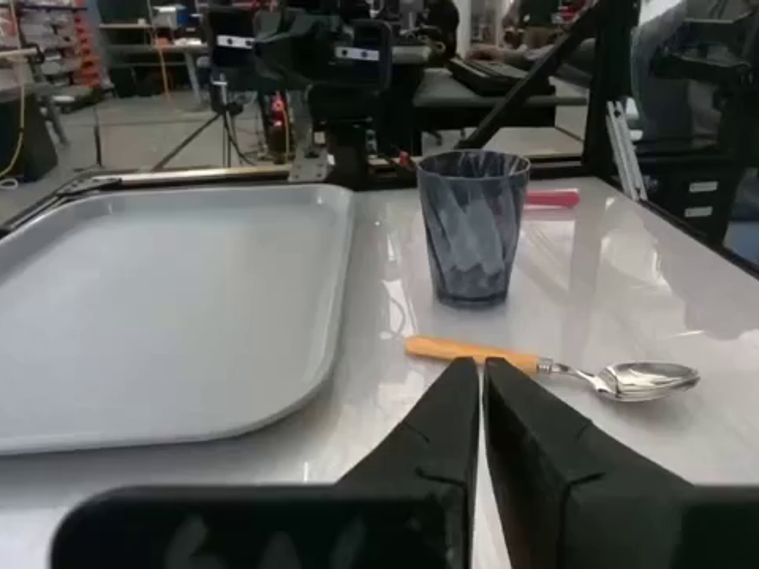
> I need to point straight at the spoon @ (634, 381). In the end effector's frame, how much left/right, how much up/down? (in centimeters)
right: 10.2; down: 9.1
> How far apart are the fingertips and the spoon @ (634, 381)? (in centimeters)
20.7
